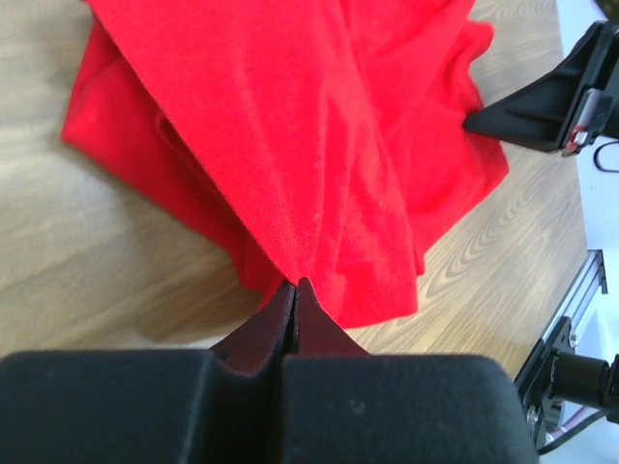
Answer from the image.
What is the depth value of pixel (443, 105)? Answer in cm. 32.4 centimetres.
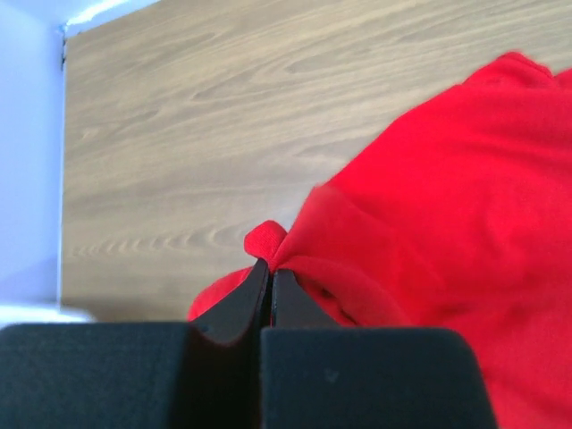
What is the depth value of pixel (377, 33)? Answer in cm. 33.4 centimetres.
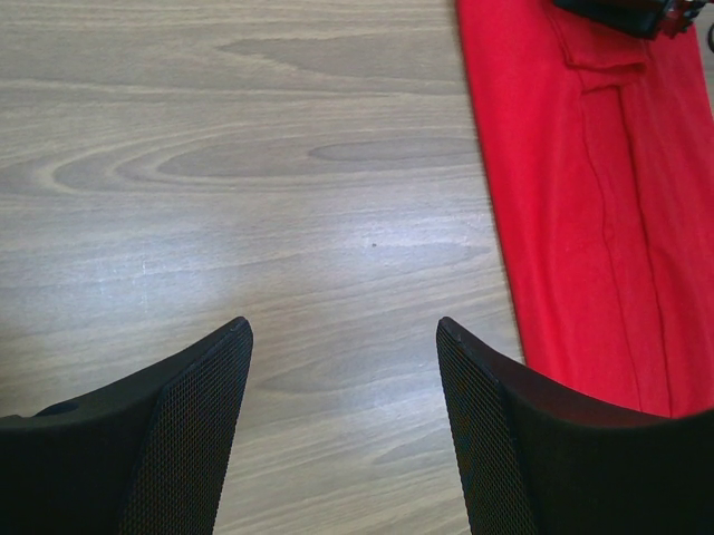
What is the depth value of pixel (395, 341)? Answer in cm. 30.7 centimetres.
